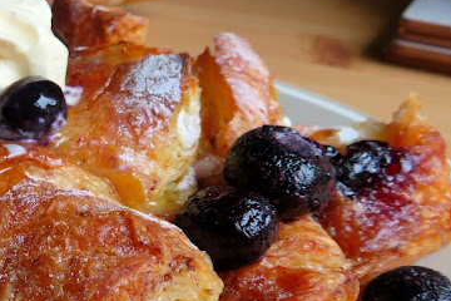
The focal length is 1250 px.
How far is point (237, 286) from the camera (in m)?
0.17
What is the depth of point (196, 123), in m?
0.20
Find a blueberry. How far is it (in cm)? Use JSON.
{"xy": [282, 169], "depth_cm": 17.9}
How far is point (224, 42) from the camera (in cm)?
21.0
